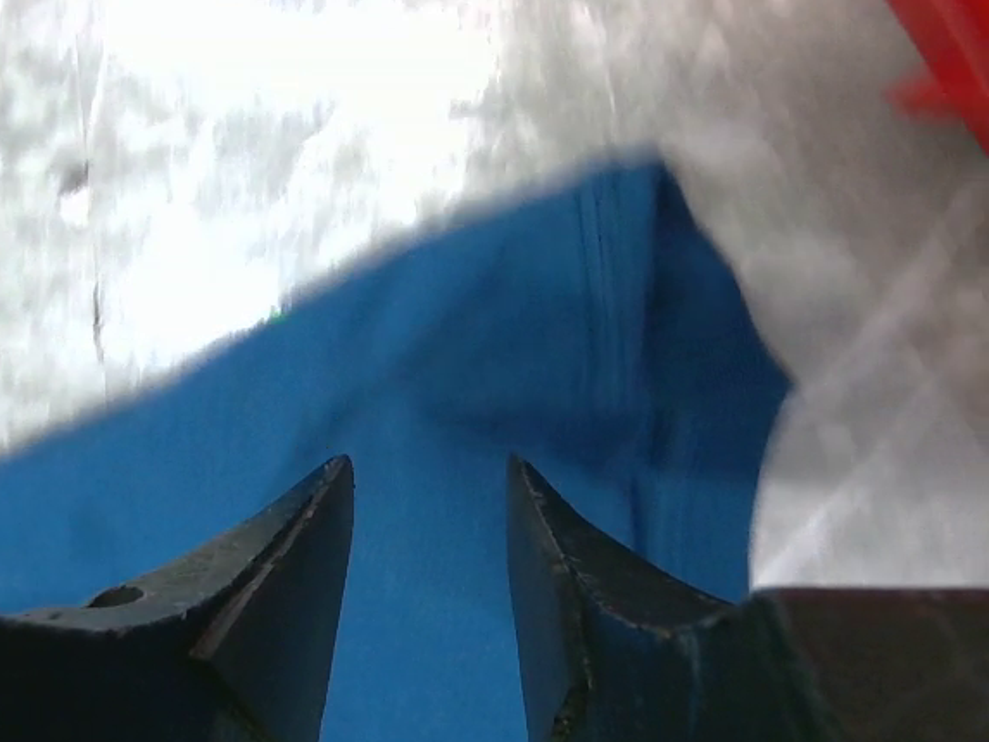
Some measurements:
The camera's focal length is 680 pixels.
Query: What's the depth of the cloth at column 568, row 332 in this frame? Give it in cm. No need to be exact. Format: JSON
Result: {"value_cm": 16}
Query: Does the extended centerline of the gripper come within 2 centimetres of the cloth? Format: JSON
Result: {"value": false}
